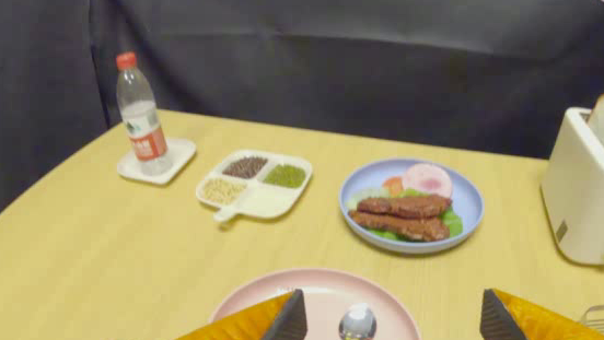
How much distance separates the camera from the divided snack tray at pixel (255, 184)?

21.4 inches

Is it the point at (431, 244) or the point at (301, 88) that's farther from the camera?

the point at (301, 88)

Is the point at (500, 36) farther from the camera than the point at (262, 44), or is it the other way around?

the point at (262, 44)

